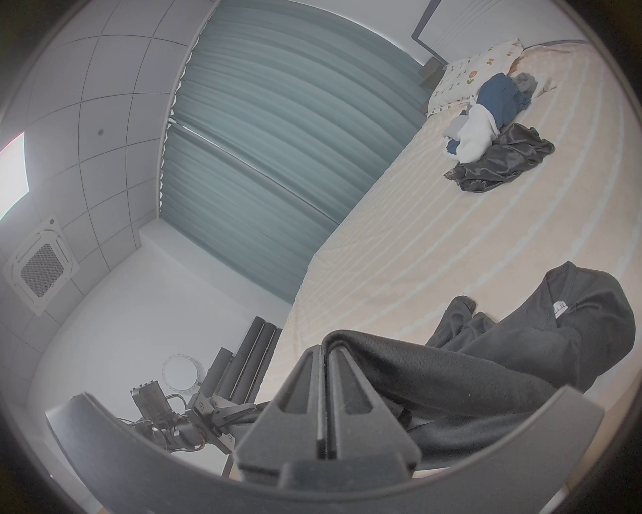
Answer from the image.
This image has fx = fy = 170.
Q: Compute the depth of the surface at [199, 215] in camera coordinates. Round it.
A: 2.1 m.
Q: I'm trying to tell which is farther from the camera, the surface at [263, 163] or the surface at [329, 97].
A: The surface at [263, 163].
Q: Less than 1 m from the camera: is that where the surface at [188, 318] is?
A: No.
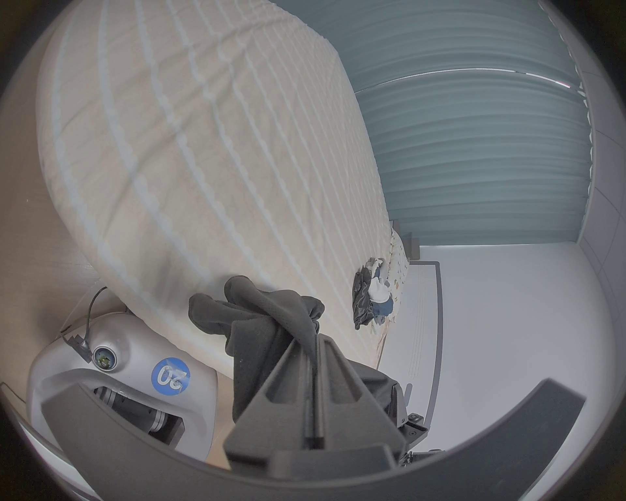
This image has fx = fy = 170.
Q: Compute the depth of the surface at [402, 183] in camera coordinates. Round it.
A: 1.5 m.
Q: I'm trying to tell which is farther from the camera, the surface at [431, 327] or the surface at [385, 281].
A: The surface at [431, 327].
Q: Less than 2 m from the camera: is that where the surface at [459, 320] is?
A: Yes.
